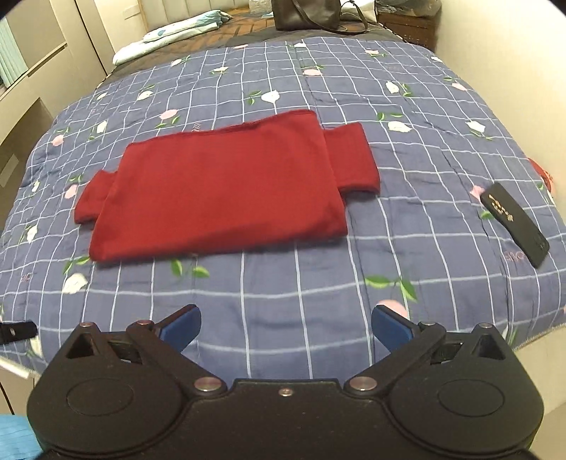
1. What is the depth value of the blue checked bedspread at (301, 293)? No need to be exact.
about 31 cm
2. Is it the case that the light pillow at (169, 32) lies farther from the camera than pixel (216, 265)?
yes
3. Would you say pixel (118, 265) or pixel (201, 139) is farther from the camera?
pixel (201, 139)
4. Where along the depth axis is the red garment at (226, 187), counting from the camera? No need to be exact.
about 39 cm
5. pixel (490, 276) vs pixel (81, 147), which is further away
pixel (81, 147)
